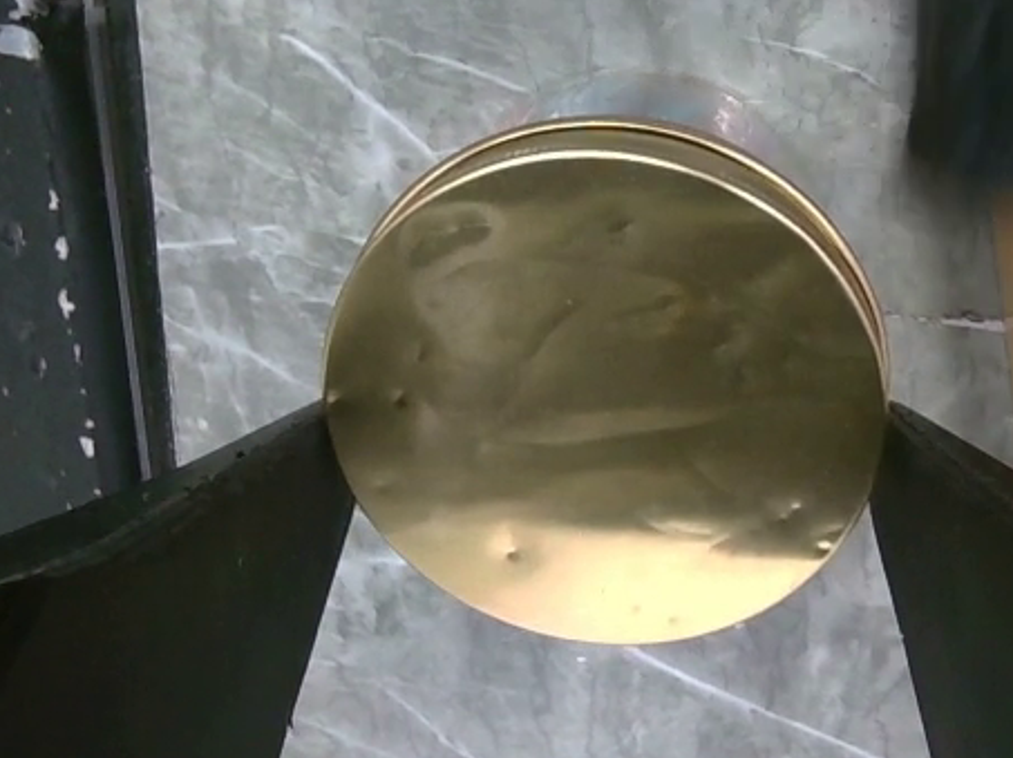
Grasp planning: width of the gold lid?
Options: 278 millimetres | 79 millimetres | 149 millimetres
79 millimetres
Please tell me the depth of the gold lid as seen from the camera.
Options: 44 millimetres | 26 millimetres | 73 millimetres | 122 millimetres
122 millimetres
